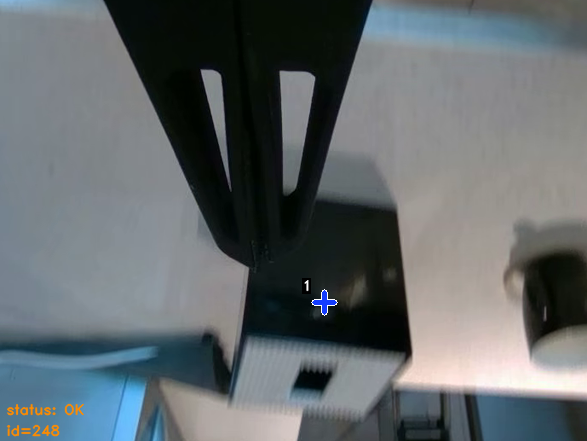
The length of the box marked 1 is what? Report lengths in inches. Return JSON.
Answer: {"result_in": 7.4}
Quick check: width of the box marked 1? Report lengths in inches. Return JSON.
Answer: {"result_in": 5.1}
